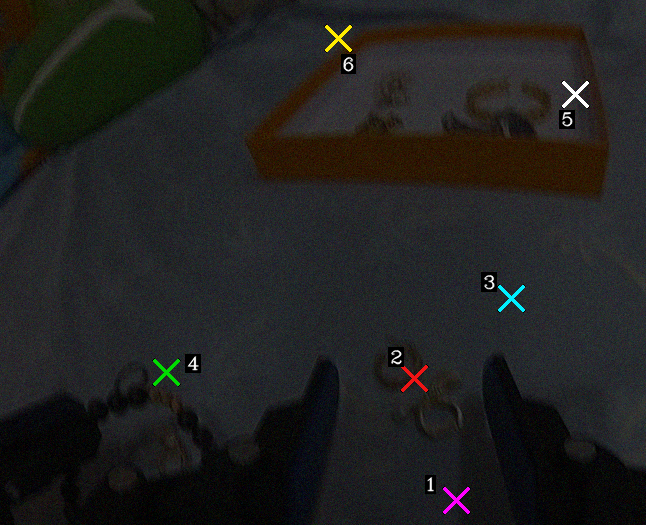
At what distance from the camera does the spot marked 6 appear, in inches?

17.2 inches

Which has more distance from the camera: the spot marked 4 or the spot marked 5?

the spot marked 5

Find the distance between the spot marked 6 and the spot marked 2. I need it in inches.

16.5 inches

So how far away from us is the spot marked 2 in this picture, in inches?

5.6 inches

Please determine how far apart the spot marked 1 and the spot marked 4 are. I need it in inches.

5.3 inches

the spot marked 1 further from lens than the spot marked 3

no

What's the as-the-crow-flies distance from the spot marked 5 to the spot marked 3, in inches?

7.6 inches

